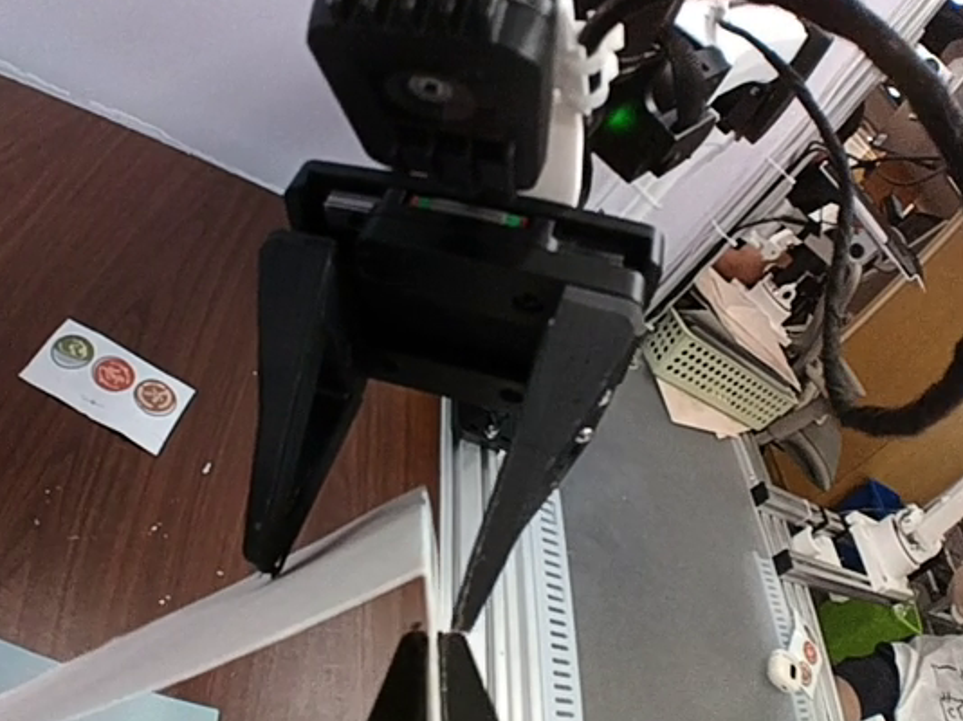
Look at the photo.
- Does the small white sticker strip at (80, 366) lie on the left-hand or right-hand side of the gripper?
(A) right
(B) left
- B
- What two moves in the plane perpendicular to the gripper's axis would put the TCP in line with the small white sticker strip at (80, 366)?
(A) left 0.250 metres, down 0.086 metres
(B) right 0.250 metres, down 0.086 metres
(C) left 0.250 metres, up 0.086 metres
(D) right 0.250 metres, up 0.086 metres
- A
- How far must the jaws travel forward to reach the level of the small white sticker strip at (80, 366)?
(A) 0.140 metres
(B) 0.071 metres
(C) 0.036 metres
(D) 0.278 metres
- D
